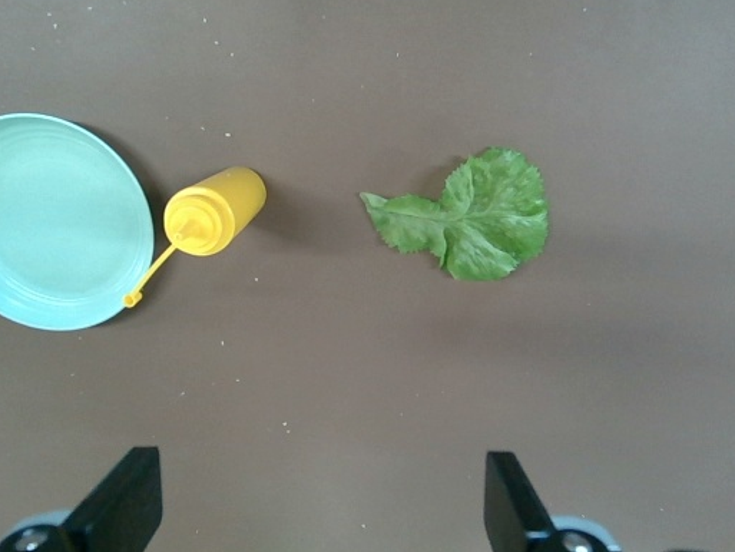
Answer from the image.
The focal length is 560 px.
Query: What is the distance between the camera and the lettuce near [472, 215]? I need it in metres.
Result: 0.499m.
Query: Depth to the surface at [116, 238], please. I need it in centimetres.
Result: 50.9cm.
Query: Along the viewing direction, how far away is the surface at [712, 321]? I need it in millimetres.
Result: 537mm.
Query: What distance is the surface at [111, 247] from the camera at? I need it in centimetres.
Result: 51.3cm.
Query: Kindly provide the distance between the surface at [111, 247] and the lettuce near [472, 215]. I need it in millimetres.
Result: 334mm.
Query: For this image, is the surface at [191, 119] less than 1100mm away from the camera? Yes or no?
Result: Yes.
